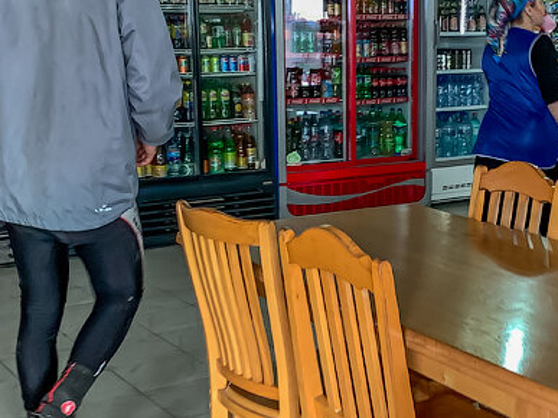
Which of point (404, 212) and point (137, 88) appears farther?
point (404, 212)

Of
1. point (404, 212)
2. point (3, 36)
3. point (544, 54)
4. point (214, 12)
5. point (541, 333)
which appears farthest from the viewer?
point (214, 12)

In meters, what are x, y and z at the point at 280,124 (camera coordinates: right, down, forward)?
(0.01, -0.57, 6.82)

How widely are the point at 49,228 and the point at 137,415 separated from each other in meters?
1.06

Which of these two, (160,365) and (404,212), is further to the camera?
(160,365)

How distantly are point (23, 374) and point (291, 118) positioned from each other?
441 centimetres

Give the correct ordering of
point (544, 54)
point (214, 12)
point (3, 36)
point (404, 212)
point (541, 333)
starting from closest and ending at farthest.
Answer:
1. point (541, 333)
2. point (3, 36)
3. point (404, 212)
4. point (544, 54)
5. point (214, 12)

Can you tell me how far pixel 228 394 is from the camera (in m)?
2.72

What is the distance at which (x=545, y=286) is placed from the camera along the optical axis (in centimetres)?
249

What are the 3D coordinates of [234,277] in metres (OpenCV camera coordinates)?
(-0.11, 0.17, 2.48)

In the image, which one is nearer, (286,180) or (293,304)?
(293,304)

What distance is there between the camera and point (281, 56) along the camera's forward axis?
6756 mm

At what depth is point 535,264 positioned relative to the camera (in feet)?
8.92

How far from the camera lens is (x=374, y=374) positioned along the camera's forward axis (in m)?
2.04

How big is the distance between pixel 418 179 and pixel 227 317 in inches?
203

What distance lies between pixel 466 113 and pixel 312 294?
6.36m

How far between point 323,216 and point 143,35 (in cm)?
96

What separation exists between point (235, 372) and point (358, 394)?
60cm

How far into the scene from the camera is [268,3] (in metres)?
6.73

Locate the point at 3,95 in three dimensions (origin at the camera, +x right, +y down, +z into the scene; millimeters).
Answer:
(-773, -319, 2925)

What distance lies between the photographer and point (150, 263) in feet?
20.1

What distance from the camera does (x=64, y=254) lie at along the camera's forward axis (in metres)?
3.12

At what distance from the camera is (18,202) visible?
9.64 ft
